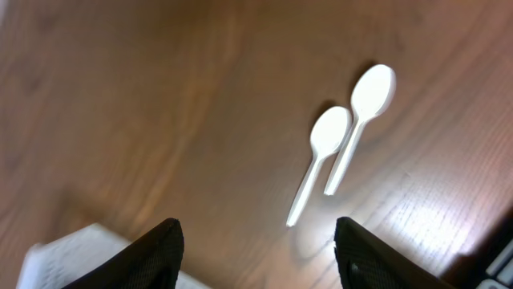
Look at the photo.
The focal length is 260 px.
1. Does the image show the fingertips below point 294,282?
no
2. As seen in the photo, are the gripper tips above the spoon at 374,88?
no
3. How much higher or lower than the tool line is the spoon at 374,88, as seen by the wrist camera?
up: 0.2 centimetres
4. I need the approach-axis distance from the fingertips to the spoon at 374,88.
23.9 centimetres
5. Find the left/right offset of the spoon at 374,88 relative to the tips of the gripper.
right: 14.3 centimetres
